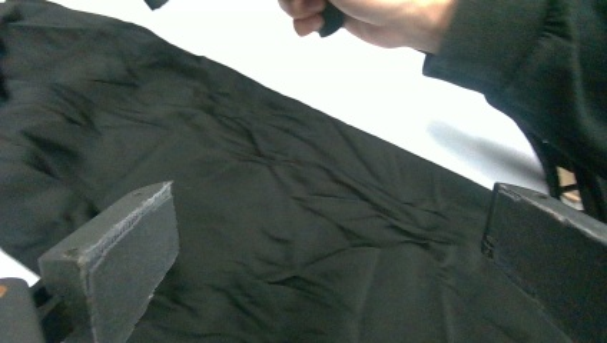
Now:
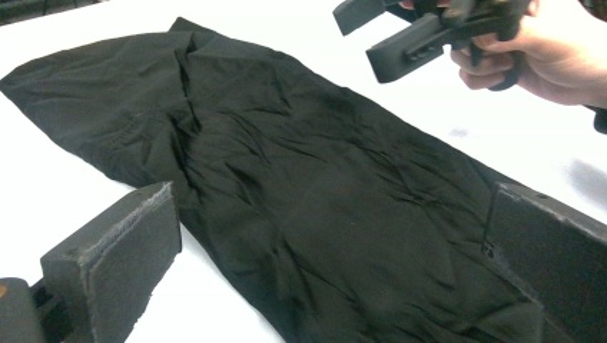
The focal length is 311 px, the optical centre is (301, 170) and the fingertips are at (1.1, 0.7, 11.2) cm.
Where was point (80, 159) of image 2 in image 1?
out of view
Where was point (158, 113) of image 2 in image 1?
out of view
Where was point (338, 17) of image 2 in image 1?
out of view
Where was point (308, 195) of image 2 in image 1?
[142, 163]
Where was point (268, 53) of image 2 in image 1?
[113, 23]
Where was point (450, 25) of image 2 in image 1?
out of view
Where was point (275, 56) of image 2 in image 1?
[121, 26]
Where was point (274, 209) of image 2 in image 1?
[92, 179]
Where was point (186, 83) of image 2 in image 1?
[3, 55]
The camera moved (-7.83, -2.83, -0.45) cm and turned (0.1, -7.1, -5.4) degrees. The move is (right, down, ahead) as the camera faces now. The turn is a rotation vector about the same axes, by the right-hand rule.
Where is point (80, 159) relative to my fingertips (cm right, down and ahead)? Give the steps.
In image 1: out of view, so can't triangulate
Depth by eye ≈ 19.3 cm
Right of the camera ≈ -13.9 cm
Down from the camera ≈ -0.7 cm
From the fingertips = (right, down, depth) − fingertips = (-13.9, -0.7, 19.3) − (1.1, 0.7, 11.2) = (-15.0, -1.4, 8.1) cm
Is that point where the fingertips would close? no
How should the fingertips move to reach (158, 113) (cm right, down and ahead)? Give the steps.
In image 1: out of view, so can't triangulate
Depth by eye ≈ 20.2 cm
Right of the camera = (x − centre x) × depth ÷ focal length = (158 − 301) × 20.2 ÷ 311 = -9.3 cm
Down from the camera = (y − centre y) × depth ÷ focal length = (113 − 170) × 20.2 ÷ 311 = -3.7 cm
From the fingertips = (right, down, depth) − fingertips = (-9.3, -3.7, 20.2) − (1.1, 0.7, 11.2) = (-10.4, -4.4, 9.0) cm
Is that point where the fingertips would close? no
